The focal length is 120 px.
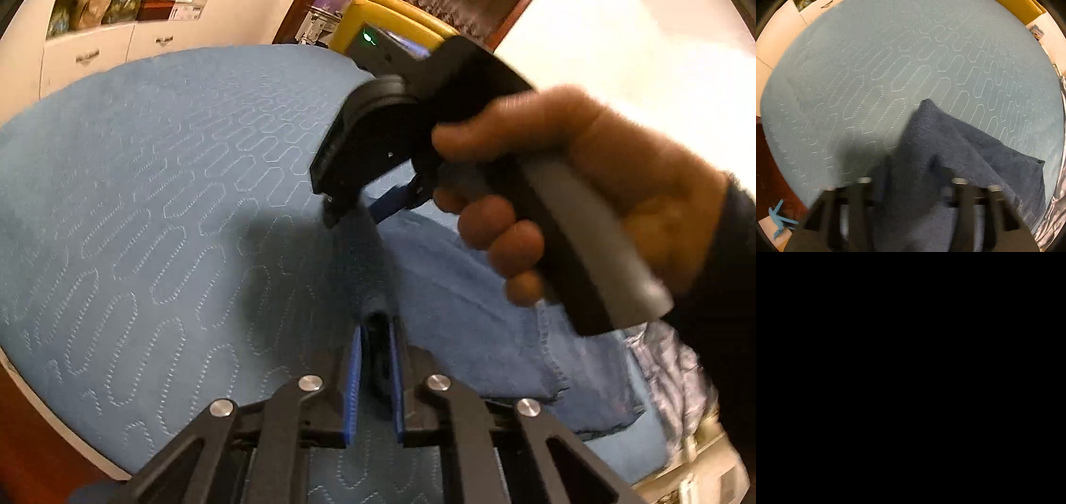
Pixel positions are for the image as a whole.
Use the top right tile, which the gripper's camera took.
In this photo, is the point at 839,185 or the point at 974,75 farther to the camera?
the point at 974,75

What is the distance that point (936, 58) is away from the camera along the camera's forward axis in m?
0.169

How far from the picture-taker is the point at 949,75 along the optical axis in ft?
0.548

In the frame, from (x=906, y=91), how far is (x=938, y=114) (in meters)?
0.054

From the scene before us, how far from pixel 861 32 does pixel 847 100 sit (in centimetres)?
15.5

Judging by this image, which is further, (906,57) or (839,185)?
(906,57)

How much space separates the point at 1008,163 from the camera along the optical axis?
14.9 cm

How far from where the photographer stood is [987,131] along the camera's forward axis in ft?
0.530

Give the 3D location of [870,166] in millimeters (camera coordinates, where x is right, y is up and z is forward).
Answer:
(-56, -51, 141)

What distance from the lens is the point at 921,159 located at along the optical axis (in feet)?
0.449

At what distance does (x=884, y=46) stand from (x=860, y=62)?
0.168 feet

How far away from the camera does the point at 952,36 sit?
18.2 centimetres

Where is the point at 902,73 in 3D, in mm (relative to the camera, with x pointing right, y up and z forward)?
(-16, 79, 161)

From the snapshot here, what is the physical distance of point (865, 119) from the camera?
0.485ft

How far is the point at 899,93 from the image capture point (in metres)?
0.156

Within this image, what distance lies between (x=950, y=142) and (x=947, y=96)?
0.065 metres
